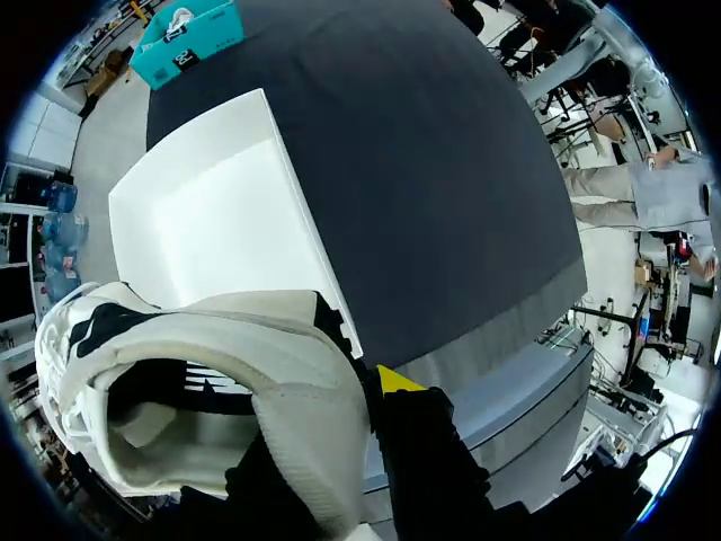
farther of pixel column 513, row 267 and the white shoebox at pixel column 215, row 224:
pixel column 513, row 267
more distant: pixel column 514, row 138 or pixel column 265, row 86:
pixel column 514, row 138
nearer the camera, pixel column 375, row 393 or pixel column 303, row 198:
pixel column 375, row 393
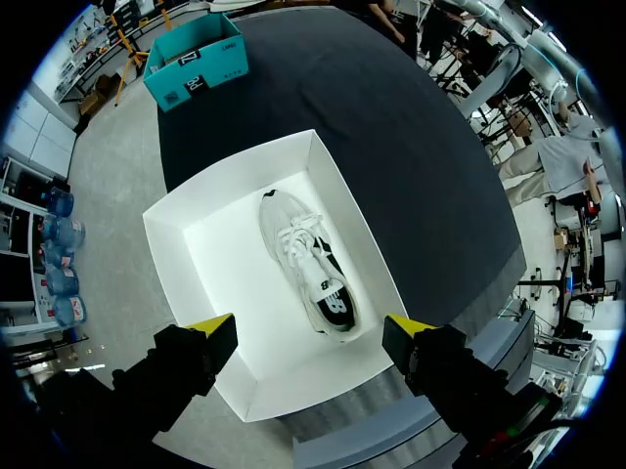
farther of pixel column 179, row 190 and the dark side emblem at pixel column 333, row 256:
the dark side emblem at pixel column 333, row 256
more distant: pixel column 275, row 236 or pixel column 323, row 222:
pixel column 323, row 222
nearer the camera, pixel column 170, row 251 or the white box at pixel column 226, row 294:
pixel column 170, row 251
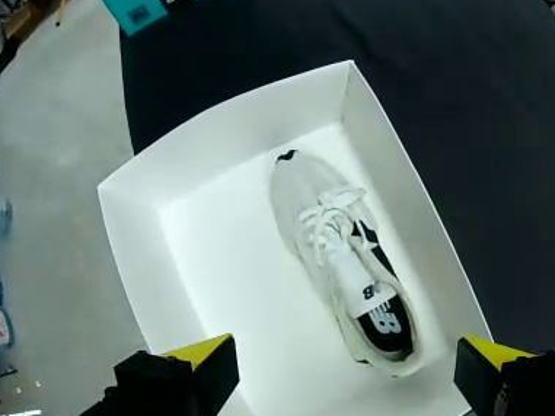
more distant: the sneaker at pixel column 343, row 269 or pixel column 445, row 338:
pixel column 445, row 338
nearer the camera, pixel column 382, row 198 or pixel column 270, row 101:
pixel column 270, row 101
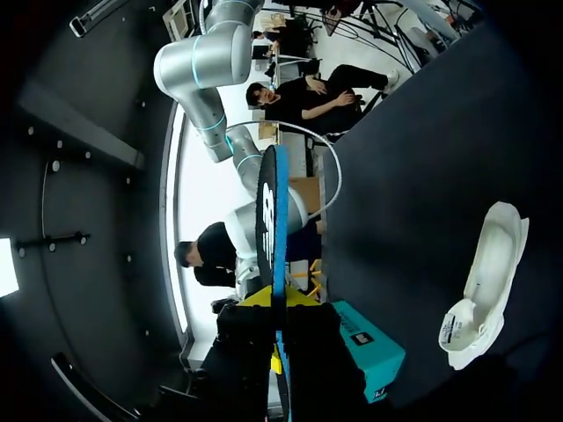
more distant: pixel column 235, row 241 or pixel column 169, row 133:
pixel column 169, row 133
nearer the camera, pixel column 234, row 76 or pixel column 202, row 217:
pixel column 234, row 76
